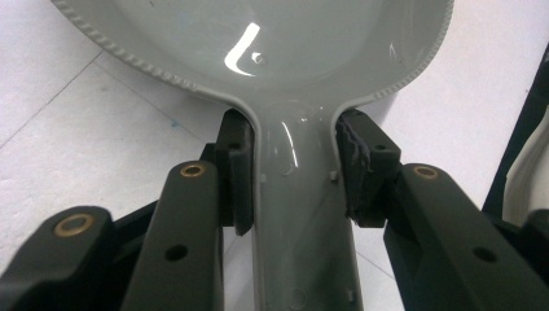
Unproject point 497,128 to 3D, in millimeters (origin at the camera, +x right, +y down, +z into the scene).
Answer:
(135, -16, 169)

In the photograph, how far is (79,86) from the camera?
114 mm

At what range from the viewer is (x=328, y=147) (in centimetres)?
9.7

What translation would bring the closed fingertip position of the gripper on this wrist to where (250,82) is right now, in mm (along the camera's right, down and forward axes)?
(-15, -25, 8)

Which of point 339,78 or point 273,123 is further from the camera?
point 339,78

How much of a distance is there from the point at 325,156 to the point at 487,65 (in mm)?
153

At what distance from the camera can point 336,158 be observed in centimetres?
9.5

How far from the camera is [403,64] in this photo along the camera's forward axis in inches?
4.48

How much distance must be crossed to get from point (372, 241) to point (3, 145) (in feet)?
0.517

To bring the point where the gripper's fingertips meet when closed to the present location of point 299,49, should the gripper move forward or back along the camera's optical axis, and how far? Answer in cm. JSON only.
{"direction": "forward", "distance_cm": 1.8}

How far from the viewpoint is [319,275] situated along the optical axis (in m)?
0.081

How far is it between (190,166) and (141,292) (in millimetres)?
38

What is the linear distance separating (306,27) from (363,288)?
0.123 metres

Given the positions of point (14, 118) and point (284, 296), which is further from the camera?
point (14, 118)

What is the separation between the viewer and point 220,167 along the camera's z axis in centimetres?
8.0

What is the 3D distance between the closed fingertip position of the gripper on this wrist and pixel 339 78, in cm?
4.1

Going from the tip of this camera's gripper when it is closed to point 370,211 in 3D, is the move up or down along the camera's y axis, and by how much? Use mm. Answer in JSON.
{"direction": "down", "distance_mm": 22}

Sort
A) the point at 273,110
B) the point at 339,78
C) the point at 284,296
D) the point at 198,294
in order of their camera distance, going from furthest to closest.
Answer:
1. the point at 339,78
2. the point at 273,110
3. the point at 284,296
4. the point at 198,294

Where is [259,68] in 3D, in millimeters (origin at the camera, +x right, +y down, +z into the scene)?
(-6, -37, 118)

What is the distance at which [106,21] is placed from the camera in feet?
0.293

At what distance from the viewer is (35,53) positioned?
0.367 feet

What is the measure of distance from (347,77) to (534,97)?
14.9 cm

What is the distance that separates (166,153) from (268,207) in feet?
0.180

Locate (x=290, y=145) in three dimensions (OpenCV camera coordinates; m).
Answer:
(0.005, -0.003, 0.096)

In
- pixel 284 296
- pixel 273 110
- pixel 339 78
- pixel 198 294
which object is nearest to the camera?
pixel 198 294

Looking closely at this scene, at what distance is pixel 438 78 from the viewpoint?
0.536 ft

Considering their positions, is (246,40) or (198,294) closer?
(198,294)
